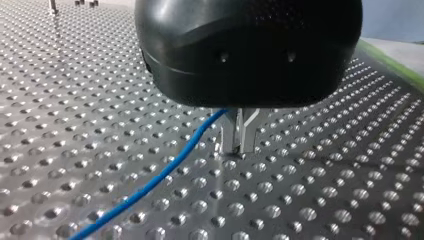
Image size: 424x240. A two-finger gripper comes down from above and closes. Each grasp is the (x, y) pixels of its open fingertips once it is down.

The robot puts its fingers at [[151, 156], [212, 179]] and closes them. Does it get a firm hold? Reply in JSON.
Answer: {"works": true}

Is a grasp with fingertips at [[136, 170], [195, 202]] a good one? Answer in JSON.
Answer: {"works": true}

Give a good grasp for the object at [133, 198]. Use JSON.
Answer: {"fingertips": [[148, 172], [183, 198]]}

